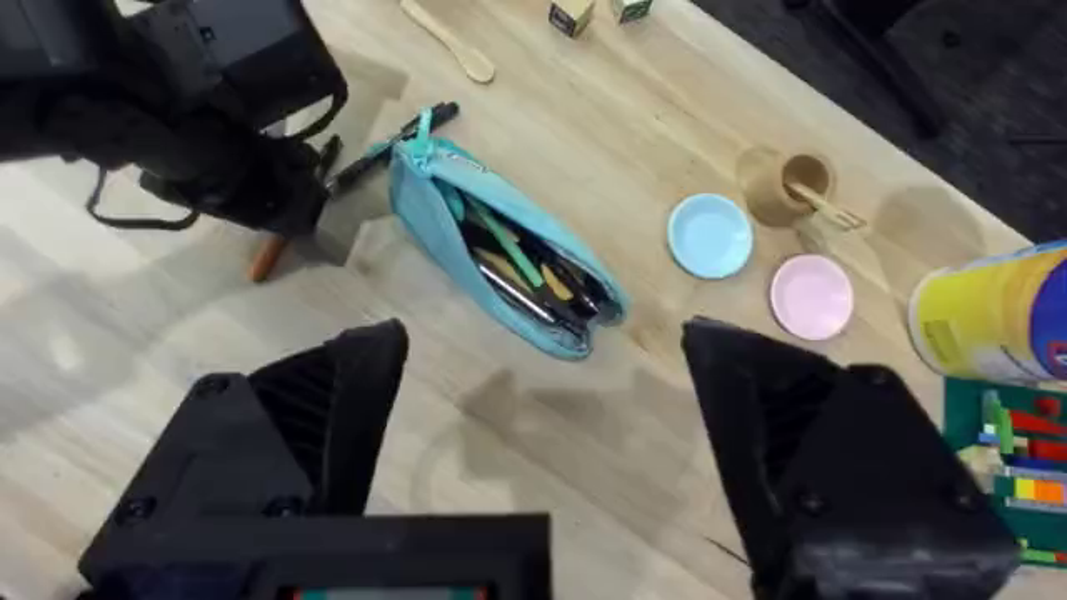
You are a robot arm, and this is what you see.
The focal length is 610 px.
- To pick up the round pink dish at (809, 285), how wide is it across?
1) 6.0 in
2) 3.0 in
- 2) 3.0 in
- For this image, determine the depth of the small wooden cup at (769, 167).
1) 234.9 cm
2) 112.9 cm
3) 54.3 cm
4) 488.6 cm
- 3) 54.3 cm
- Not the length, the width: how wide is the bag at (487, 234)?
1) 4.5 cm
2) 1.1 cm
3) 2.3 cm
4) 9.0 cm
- 4) 9.0 cm
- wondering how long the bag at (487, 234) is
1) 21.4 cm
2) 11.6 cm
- 1) 21.4 cm
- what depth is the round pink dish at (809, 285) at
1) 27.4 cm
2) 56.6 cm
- 2) 56.6 cm
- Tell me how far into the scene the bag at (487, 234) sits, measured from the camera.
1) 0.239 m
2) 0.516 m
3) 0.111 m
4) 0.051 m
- 2) 0.516 m
